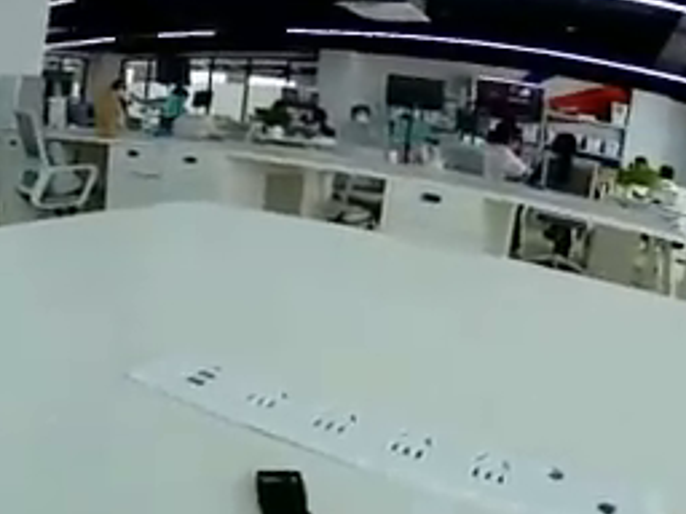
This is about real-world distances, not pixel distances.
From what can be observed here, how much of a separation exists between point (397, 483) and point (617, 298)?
0.53m

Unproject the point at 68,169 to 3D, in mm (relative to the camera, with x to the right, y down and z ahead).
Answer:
(-1556, -521, 2935)

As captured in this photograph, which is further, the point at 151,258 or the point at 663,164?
the point at 663,164

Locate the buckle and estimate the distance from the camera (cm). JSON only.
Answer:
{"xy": [282, 501], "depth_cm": 21.7}

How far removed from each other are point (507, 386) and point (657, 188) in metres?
4.64

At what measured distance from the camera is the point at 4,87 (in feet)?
10.85

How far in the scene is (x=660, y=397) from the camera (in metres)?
0.37

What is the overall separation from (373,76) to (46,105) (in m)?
2.71

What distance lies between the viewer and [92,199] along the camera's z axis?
3084mm

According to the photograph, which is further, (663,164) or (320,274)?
(663,164)

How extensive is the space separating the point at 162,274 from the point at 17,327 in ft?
0.59

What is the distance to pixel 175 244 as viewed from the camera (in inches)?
25.68

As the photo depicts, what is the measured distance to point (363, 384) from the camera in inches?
13.68

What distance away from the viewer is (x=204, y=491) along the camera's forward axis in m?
0.22

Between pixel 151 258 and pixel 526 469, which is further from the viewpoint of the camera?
pixel 151 258

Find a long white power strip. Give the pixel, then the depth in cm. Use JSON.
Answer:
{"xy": [397, 448], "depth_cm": 27.7}

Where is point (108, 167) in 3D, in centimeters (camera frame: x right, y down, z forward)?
(-128.9, -51.4, 291.8)

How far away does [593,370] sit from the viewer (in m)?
0.41

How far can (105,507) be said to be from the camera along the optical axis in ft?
0.66
